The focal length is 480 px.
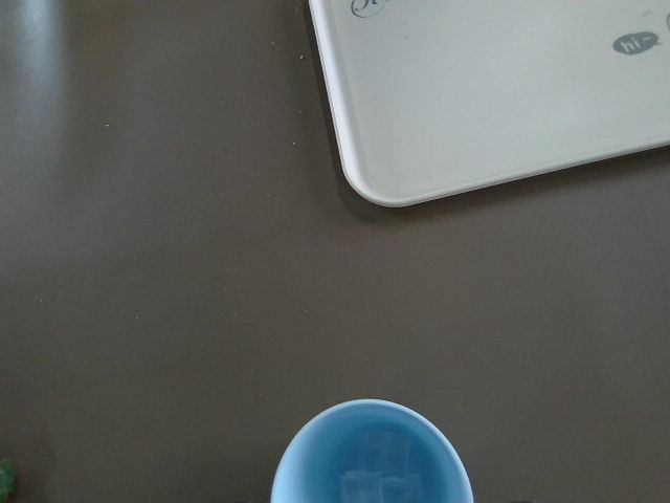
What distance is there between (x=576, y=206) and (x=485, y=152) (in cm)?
6.3

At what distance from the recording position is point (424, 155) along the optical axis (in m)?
0.314

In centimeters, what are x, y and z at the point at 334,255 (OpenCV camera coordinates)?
(-0.1, 0.3, 30.3)

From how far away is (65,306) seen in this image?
12.72 inches

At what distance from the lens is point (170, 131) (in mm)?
355

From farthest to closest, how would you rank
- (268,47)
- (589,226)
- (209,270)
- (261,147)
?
(268,47), (261,147), (209,270), (589,226)

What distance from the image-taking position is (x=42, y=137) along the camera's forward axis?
1.224ft

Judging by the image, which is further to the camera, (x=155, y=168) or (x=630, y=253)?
(x=155, y=168)

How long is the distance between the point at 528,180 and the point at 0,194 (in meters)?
0.376

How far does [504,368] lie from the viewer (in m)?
0.266

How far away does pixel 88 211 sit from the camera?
344 mm

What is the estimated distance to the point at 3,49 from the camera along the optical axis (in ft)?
1.350

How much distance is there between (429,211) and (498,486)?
157mm

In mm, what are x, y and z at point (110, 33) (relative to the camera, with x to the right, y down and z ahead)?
(-185, -178, 397)

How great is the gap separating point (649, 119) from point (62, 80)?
42.7 cm

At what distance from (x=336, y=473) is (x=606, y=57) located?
30.5cm

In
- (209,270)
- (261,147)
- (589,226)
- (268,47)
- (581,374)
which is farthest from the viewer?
(268,47)

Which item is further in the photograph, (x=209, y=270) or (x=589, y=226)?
(x=209, y=270)

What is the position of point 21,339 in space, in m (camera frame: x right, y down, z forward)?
(-0.209, 0.059, 0.320)

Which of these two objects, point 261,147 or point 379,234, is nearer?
point 379,234

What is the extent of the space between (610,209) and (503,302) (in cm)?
8.5

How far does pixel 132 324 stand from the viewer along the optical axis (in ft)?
1.020

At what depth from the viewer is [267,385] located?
284 mm
